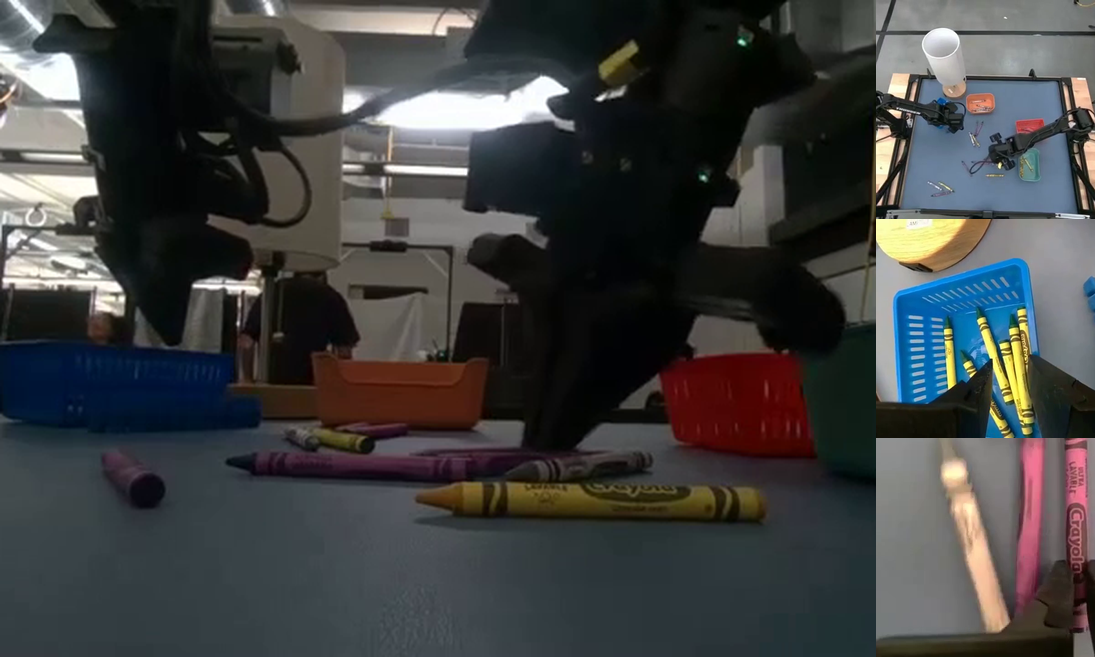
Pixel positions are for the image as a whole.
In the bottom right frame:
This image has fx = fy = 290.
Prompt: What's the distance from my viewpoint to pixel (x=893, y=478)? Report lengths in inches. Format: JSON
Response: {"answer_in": 4.1}

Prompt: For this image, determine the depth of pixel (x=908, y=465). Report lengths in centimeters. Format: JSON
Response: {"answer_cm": 10.4}

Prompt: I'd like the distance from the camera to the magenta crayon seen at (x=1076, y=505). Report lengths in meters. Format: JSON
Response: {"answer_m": 0.099}

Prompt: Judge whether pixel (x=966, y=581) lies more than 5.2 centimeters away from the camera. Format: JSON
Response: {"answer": true}

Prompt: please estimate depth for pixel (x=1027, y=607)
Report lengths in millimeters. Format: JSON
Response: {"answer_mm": 69}

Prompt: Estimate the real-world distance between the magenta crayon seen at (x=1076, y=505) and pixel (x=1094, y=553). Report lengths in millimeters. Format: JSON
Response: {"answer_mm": 22}

